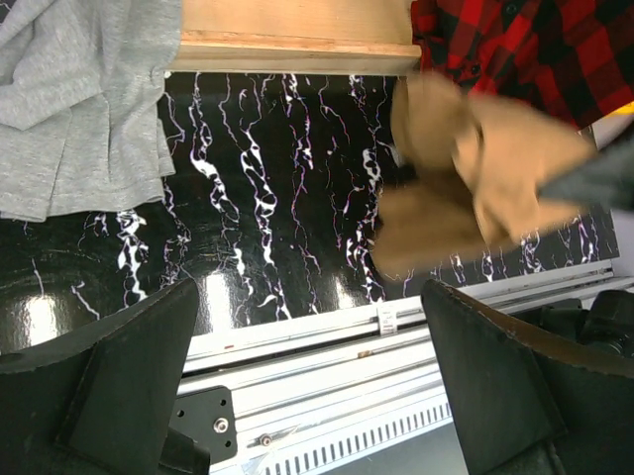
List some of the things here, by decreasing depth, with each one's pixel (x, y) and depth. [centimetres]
- wooden box: [321, 37], 50.4 cm
- red plaid shirt: [572, 60], 48.1 cm
- gray cloth: [82, 81], 32.6 cm

